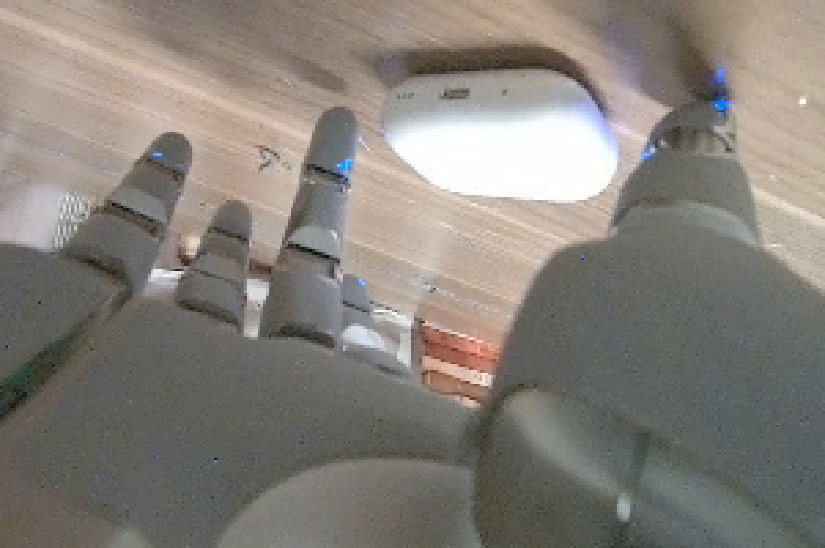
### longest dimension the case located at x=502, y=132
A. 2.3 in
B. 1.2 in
A

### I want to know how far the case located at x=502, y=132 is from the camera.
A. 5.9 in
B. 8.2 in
A

